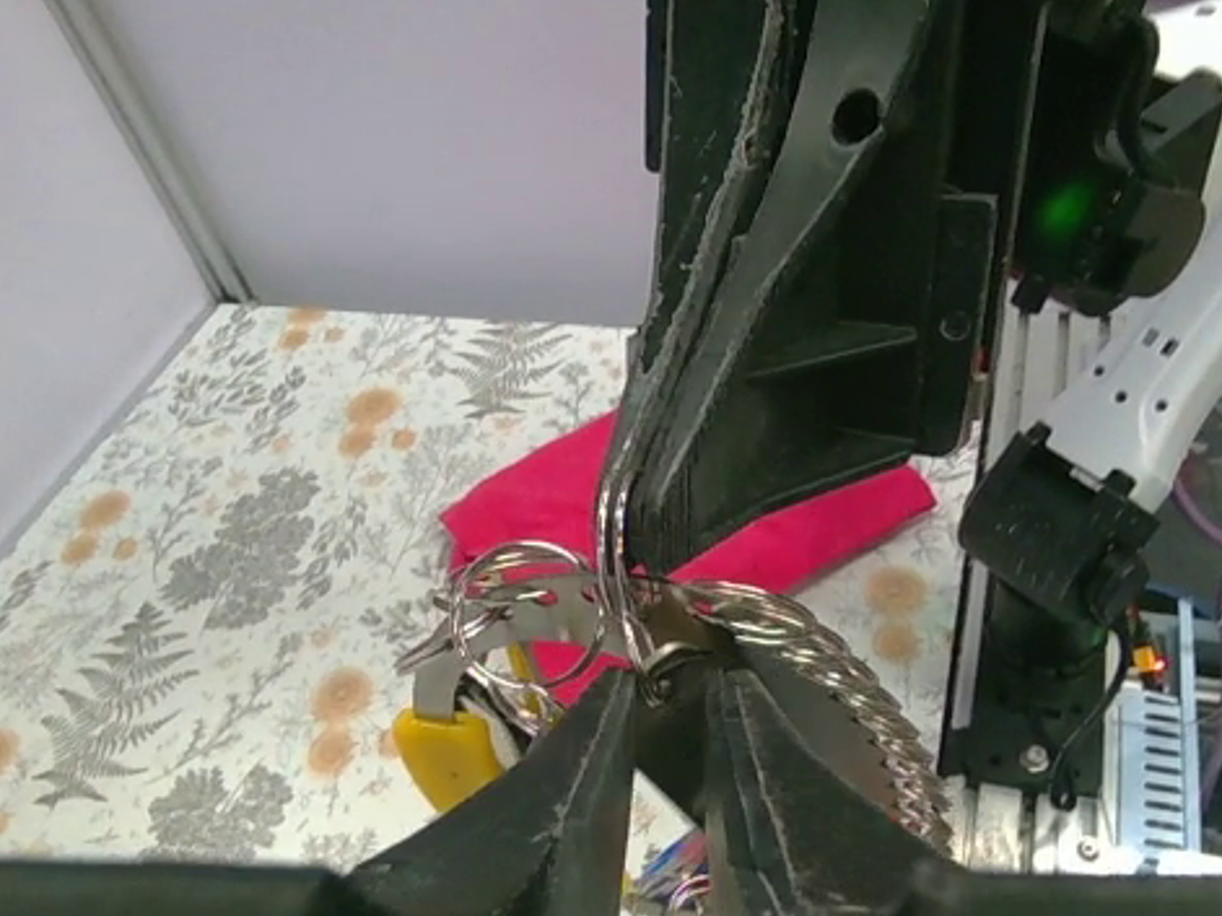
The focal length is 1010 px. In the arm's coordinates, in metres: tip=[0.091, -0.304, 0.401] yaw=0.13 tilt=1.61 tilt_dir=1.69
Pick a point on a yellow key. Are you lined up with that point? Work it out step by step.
Yellow key: at (450, 759)
Going straight down, the gripper lands at: (670, 726)
Gap right in the picture ≈ -0.044 m
Gap up in the picture ≈ 0.013 m, after correcting for the viewing angle (in raw pixels, the point is below the landing spot)
Picture right, in the arm's axes = (cos(yaw), sin(yaw)) = (cos(0.13), sin(0.13)) = (0.992, 0.130)
Picture up, in the arm's axes = (-sin(yaw), cos(yaw)) = (-0.130, 0.992)
Move = gap right * picture right + gap up * picture up = -0.044 * (0.992, 0.130) + 0.013 * (-0.130, 0.992) = (-0.045, 0.007) m
Goal = tip + move = (0.091, -0.304) + (-0.045, 0.007) = (0.046, -0.297) m
Distance to move = sqrt((-0.045)^2 + 0.007^2) = 0.046 m
Lined up (within 0.02 m)? 0.046 >= 0.02, so no
